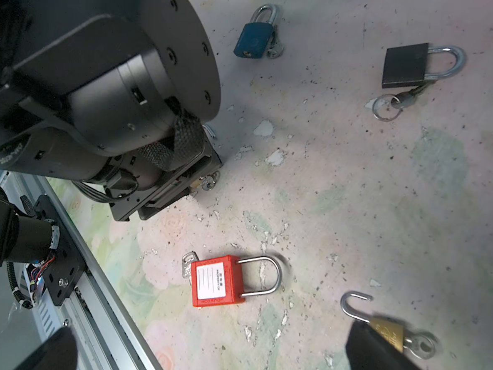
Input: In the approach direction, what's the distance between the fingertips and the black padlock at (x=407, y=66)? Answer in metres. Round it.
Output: 0.17 metres.
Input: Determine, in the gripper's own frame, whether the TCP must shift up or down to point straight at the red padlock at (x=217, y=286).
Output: Down.
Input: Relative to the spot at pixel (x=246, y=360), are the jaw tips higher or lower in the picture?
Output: Higher.
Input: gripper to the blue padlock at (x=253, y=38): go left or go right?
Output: Right.
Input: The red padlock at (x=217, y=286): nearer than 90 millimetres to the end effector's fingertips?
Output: No.
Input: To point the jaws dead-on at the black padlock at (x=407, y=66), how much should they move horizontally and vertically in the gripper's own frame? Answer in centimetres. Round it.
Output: 16 centimetres right, then 6 centimetres up.
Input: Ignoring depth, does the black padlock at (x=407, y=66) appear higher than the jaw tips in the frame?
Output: Yes.
